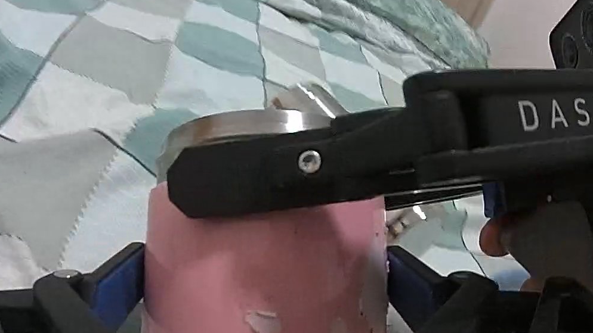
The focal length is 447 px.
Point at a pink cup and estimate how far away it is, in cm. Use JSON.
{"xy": [264, 281], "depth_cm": 10.8}
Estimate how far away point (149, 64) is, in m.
0.382
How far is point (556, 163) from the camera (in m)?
0.073
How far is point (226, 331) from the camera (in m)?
0.106
